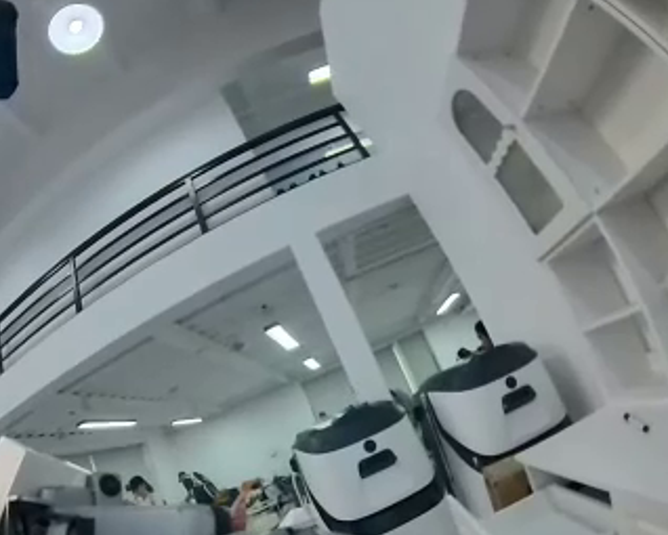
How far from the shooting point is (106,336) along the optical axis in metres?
2.260

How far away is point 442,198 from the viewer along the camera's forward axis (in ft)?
6.709

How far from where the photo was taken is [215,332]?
352.6 centimetres

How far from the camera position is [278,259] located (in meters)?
2.488

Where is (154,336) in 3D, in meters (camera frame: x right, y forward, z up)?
(-1.749, 2.739, -0.593)

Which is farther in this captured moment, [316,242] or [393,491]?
[316,242]

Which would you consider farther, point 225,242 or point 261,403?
point 261,403

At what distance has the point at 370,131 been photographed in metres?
2.707

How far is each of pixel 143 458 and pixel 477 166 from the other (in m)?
7.029

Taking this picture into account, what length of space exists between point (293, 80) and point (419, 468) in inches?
171.27

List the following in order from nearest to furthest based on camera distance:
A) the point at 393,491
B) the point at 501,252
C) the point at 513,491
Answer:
the point at 513,491
the point at 393,491
the point at 501,252

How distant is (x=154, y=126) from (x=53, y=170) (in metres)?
1.356

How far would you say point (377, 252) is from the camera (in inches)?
141.12

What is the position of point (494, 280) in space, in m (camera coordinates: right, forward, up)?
(0.919, 1.773, -0.035)

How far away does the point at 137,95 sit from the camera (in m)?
3.202

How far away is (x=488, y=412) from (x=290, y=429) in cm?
508.0

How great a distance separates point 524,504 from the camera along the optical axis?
649 mm

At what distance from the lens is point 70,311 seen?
102.99 inches

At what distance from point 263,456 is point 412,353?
361.5cm

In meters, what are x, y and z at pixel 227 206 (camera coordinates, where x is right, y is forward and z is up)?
(-0.928, 2.826, 0.574)

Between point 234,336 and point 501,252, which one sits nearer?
point 501,252

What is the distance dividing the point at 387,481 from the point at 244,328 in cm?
304.1

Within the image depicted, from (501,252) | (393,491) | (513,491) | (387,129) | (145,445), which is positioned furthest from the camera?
(145,445)
